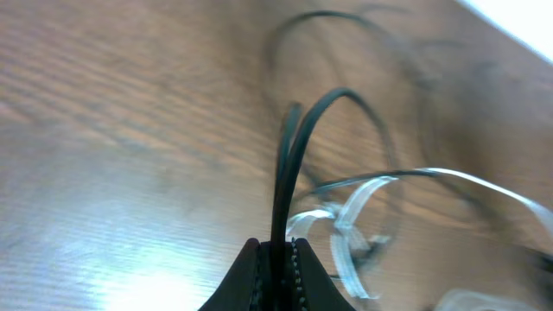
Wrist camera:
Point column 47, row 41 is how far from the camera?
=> about 25.4 centimeters
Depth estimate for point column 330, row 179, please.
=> about 35.9 centimeters
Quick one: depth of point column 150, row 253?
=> about 28.8 centimeters
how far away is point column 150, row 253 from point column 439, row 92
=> about 44.4 centimeters
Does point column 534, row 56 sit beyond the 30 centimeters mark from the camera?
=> yes
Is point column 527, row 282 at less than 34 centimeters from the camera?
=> no
